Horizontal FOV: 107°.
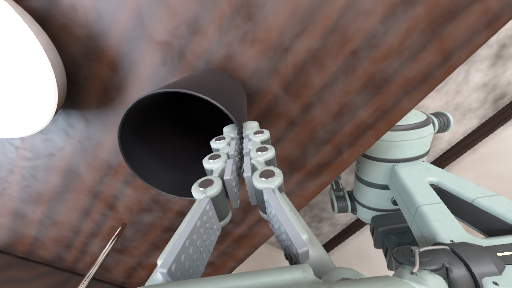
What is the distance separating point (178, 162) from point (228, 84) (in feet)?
0.33

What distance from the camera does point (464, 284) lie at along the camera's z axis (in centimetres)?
38.0

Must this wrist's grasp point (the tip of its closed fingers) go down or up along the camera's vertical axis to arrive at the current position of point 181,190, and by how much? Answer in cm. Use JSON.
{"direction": "down", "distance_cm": 4.4}

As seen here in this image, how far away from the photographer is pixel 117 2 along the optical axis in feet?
0.73

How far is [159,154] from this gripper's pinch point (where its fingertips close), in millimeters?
100

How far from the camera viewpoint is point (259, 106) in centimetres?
28.3

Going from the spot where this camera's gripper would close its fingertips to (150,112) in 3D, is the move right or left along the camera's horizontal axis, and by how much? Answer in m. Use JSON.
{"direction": "left", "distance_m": 0.091}

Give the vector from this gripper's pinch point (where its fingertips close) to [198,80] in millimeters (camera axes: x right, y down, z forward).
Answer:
(-39, -55, 15)

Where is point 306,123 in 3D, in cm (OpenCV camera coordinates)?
(7.8, -3.2, 29.7)

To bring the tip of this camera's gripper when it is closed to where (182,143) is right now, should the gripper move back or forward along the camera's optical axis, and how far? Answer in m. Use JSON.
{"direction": "forward", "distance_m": 0.087}

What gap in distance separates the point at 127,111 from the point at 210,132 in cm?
15.4

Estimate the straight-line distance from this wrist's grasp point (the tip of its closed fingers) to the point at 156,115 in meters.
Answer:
0.11

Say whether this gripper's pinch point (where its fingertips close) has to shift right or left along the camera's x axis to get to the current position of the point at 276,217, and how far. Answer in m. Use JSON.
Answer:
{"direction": "right", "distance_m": 0.018}

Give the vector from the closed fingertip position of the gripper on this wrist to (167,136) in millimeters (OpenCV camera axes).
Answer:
(-91, -9, 69)

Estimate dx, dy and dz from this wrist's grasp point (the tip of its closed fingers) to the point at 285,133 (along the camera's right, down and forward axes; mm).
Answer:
(57, -17, 155)

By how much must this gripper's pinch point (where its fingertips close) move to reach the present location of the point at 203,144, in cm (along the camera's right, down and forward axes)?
(-6.0, 0.0, 10.8)

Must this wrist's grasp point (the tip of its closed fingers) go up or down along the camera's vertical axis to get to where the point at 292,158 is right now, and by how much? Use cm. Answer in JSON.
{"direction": "down", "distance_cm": 2.5}

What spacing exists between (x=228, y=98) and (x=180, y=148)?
103 mm

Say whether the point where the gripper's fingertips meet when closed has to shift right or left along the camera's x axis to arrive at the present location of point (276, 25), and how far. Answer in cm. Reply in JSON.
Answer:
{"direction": "right", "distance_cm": 3.6}

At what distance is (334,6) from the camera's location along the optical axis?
229mm
